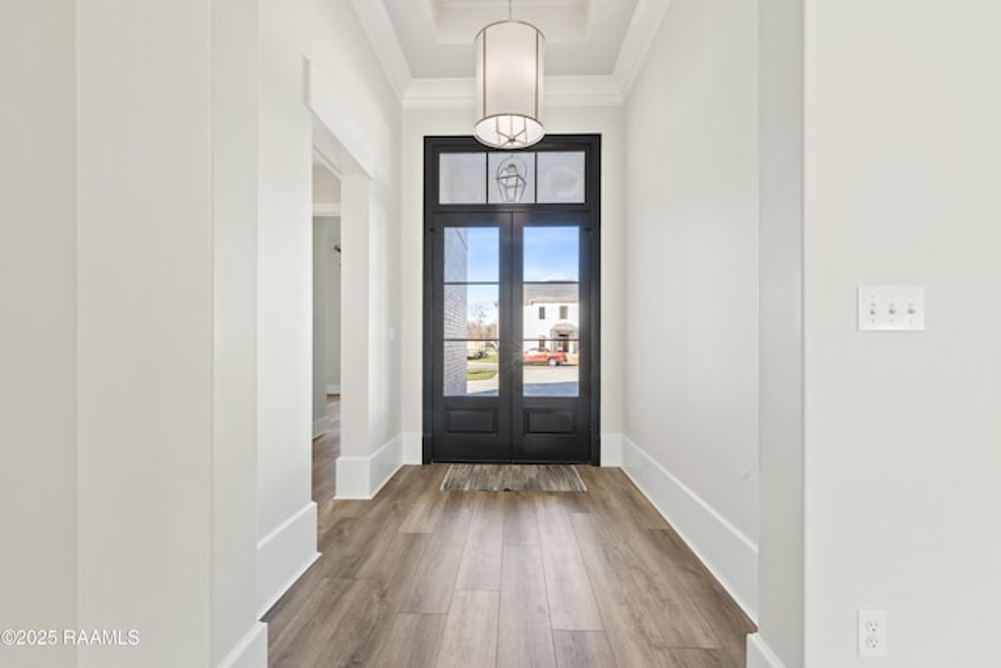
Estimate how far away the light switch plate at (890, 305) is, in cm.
123.5
